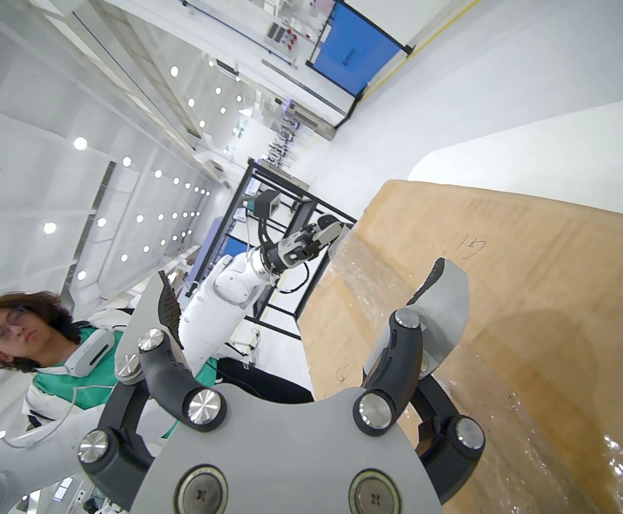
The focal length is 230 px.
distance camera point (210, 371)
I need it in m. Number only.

0.818

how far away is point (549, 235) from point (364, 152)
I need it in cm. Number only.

298.0

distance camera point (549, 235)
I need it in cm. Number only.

11.5

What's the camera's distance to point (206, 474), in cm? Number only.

5.0

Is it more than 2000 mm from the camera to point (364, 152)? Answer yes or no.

Yes

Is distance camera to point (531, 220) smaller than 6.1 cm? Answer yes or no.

No

